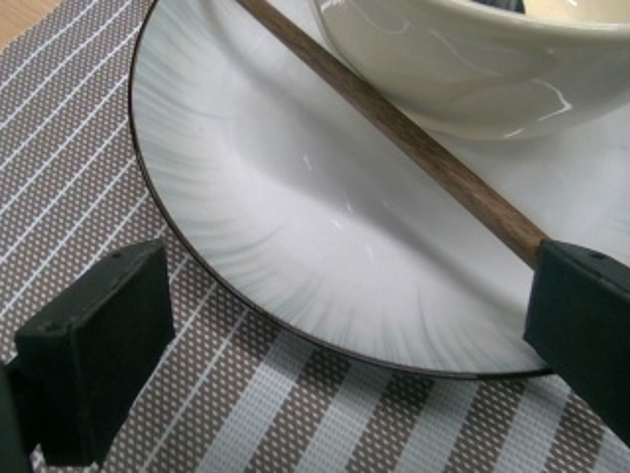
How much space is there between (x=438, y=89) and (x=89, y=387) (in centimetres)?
9.1

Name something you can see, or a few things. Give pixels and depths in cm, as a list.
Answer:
- plate [288,225]: 12.9 cm

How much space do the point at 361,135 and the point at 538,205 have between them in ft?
0.20

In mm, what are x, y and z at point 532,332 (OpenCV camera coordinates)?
(45, 20, 89)

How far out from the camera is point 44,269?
0.13m

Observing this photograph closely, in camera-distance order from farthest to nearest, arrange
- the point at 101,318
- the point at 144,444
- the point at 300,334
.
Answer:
1. the point at 144,444
2. the point at 300,334
3. the point at 101,318

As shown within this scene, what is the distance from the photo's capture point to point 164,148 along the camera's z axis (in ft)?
0.39

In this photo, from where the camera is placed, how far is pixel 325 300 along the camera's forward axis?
0.11 m

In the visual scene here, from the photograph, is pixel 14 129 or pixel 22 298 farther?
pixel 14 129

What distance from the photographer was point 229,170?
135 mm

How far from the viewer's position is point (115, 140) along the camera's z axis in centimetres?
15.2

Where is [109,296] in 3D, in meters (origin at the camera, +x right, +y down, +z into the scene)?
(-0.033, 0.010, 0.069)

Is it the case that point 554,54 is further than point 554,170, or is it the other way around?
point 554,170

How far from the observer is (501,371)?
0.302 ft

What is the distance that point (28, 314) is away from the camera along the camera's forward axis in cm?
12.9

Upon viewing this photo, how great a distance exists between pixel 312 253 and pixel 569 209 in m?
0.08

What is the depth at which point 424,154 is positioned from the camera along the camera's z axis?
0.324 feet

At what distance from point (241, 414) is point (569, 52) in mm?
113
